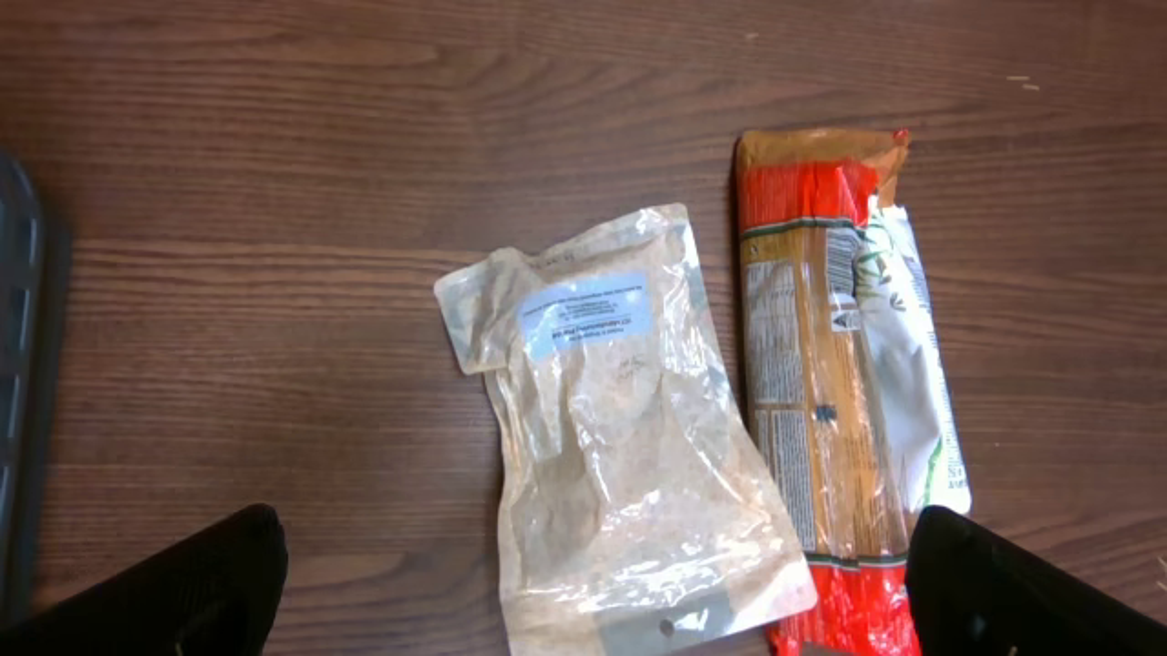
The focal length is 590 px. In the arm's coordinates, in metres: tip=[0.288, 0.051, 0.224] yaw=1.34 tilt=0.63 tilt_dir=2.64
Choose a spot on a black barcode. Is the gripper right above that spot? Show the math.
Black barcode: pixel (841, 235)
Spot straight below the gripper: (502, 453)
Error right in the picture ≈ 0.172 m
Error up in the picture ≈ 0.115 m
Picture right, in the arm's axes = (cos(yaw), sin(yaw)) = (cos(1.34), sin(1.34)) = (0.229, 0.973)
Picture up, in the arm's axes = (-sin(yaw), cos(yaw)) = (-0.973, 0.229)
Move = error right × picture right + error up × picture up = 0.172 × (0.229, 0.973) + 0.115 × (-0.973, 0.229) = (-0.073, 0.194) m
New position = tip + move = (0.288, 0.051) + (-0.073, 0.194) = (0.215, 0.245) m
Length of the move = √((-0.073)² + 0.194²) = 0.207 m
Lined up (within 0.02 m)? 0.207 ≥ 0.02, so no
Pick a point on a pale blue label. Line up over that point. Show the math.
Pale blue label: pixel (586, 310)
Spot straight below the gripper: (502, 453)
Error right in the picture ≈ 0.040 m
Error up in the picture ≈ 0.074 m
Picture right, in the arm's axes = (cos(yaw), sin(yaw)) = (cos(1.34), sin(1.34)) = (0.229, 0.973)
Picture up, in the arm's axes = (-sin(yaw), cos(yaw)) = (-0.973, 0.229)
Move = error right × picture right + error up × picture up = 0.040 × (0.229, 0.973) + 0.074 × (-0.973, 0.229) = (-0.063, 0.056) m
New position = tip + move = (0.288, 0.051) + (-0.063, 0.056) = (0.225, 0.107) m
Length of the move = √((-0.063)² + 0.056²) = 0.084 m
Lined up already (within 0.02 m)? 0.084 ≥ 0.02, so no
